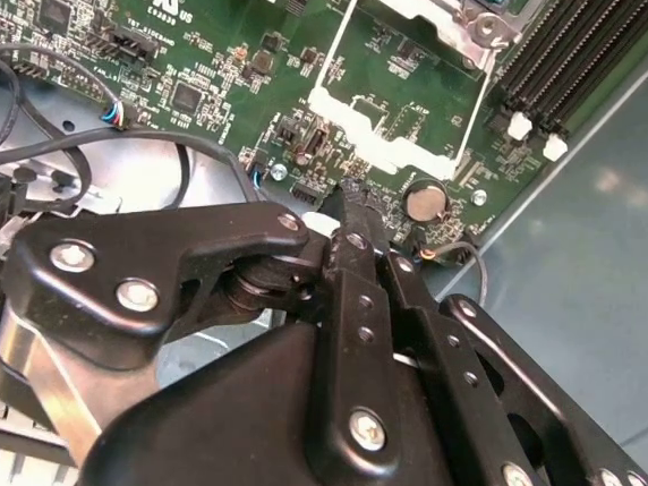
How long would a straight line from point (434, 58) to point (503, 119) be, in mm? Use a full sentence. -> Point (434, 58) and point (503, 119) sit about 39 mm from each other.
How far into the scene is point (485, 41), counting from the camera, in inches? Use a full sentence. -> Point (485, 41) is at a depth of 7.0 in.
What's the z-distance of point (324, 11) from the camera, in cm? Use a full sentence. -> Point (324, 11) is at a depth of 17.7 cm.
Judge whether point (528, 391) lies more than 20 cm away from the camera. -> No.
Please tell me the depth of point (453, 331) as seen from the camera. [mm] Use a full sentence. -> In camera coordinates, point (453, 331) has a depth of 99 mm.
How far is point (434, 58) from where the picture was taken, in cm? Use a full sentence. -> In camera coordinates, point (434, 58) has a depth of 18.7 cm.
